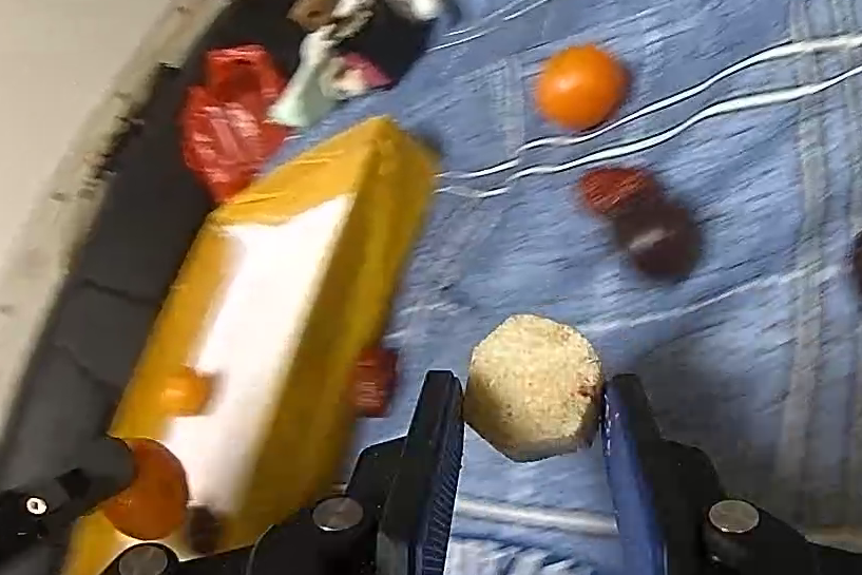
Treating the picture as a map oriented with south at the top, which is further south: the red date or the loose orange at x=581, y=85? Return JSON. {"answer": "the loose orange"}
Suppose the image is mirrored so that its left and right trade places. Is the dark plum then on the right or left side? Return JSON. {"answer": "left"}
